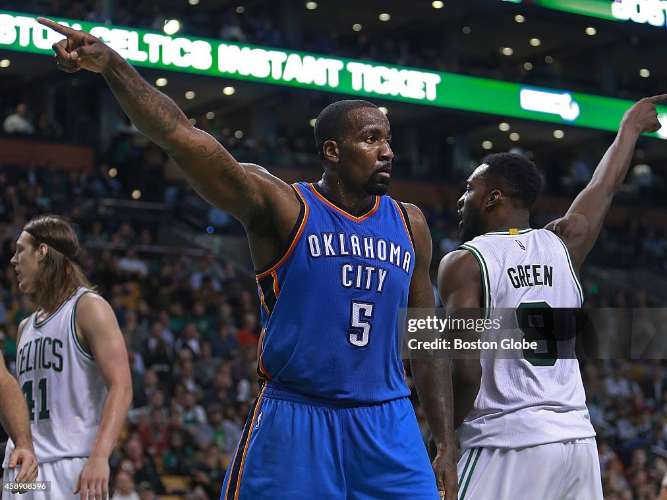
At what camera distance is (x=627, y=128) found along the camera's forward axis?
16.0 feet

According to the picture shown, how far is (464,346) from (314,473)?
1.00 m

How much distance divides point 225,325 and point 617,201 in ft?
52.2

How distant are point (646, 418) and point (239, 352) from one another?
6.53 meters

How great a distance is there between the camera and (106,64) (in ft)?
9.44

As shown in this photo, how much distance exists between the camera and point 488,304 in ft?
13.0

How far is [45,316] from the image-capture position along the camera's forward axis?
14.9 ft

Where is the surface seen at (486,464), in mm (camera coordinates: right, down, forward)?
(643, 905, 3903)

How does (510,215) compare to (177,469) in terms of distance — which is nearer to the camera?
(510,215)

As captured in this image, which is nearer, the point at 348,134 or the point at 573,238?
the point at 348,134

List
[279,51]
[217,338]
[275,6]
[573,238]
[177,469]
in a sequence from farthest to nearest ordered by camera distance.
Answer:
[275,6]
[279,51]
[217,338]
[177,469]
[573,238]

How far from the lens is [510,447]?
385 centimetres

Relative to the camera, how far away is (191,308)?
1442cm

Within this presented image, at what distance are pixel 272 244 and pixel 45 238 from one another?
5.37ft

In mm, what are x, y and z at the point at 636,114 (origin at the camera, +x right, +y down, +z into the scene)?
(1613, -720, 4936)

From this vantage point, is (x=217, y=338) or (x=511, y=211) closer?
(x=511, y=211)

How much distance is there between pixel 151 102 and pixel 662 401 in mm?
14597

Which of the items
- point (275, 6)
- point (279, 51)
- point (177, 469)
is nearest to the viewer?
point (177, 469)

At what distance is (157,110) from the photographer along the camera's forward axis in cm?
302

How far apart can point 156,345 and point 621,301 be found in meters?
11.3

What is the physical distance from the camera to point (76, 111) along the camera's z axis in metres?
21.5

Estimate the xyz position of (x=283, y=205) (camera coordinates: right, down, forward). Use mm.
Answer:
(-185, -164, 3439)

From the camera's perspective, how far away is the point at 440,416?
12.2ft
